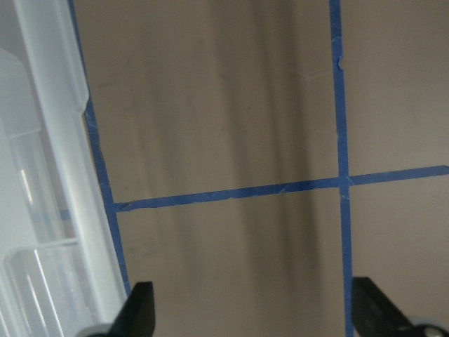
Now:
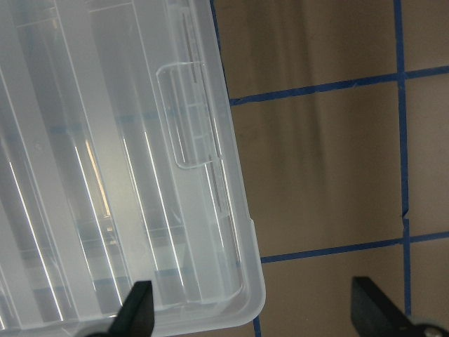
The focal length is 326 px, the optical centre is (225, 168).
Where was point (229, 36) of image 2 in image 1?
[110, 123]
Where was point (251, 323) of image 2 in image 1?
out of view
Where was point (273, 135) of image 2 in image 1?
[174, 250]
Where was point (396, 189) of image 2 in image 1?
[337, 318]
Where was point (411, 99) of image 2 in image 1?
[357, 210]
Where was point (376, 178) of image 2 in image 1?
[312, 305]
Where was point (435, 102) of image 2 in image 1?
[389, 214]
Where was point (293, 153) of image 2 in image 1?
[202, 272]
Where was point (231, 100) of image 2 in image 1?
[117, 205]
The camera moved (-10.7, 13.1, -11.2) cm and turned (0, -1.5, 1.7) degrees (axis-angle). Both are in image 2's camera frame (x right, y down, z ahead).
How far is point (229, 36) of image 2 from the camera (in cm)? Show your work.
Match in image 1: (110, 123)
Lens distortion: small
Without the rotation = (110, 123) rotated by (0, 1.5, -1.7) degrees = (118, 127)
Shift in x = 118 - 229 = -111 px
Pixels from centre = 118 - 225 = -107 px
Depth = (focal length · move right - pixels from centre · move ahead) / shift = (326 · (-10.7) - (-107) · (-11.2)) / (-111) = (-3488.2 - 1198.4) / (-111) = -4686.6 / (-111) = 42.2 cm
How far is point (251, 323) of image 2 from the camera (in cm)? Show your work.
Match in image 1: out of view, so can't triangulate
Estimated depth ≈ 51.8 cm
